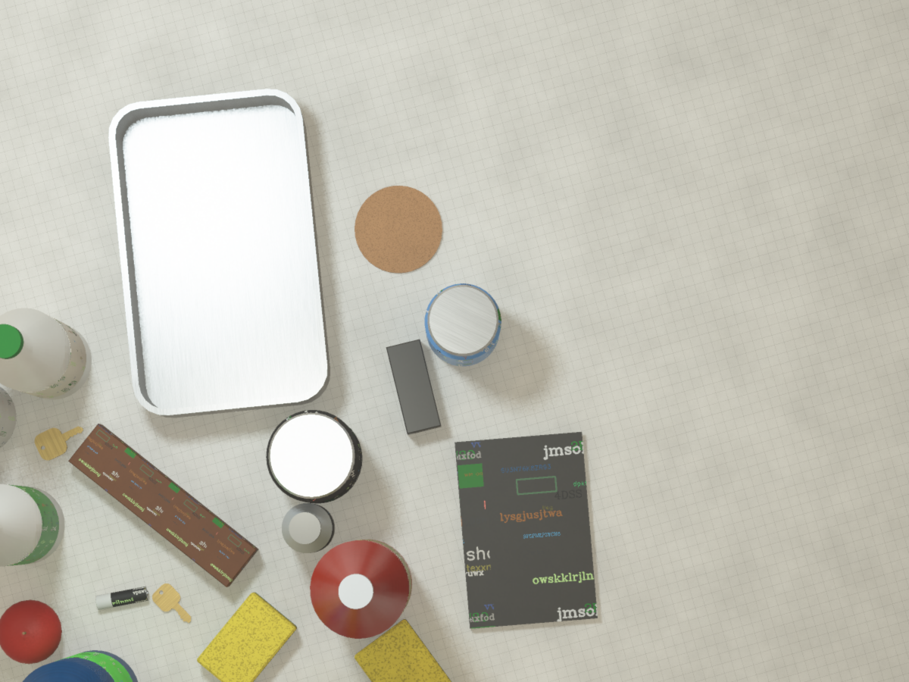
Depth reading at the bin near (219, 253) in meters? 2.76 metres
How far away from the viewer does the sponge near (247, 641) sit in meters? 2.71 metres
How far away does the coaster near (398, 229) sit from the point where this was shot in meters? 2.76 metres
Quick one: depth of the block near (413, 386) in meters? 2.73 metres
What's the depth of the surface at (271, 641) in this frame in meters? 2.71 metres
Distance of the coaster near (398, 229) relative to the sponge near (247, 641) in meters? 0.43 metres
how far apart the block near (413, 386) and the bin near (219, 253)
I need it in meters. 0.24 metres
